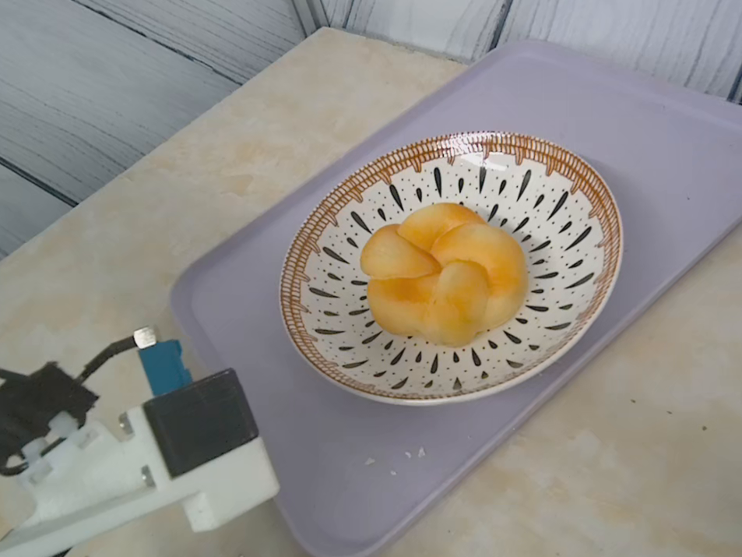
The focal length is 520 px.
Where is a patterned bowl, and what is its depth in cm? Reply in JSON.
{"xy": [535, 191], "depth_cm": 33.3}
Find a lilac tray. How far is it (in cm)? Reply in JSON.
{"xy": [691, 158], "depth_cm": 33.9}
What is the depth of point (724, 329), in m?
0.271
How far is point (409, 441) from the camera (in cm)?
27.6
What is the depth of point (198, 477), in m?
0.164
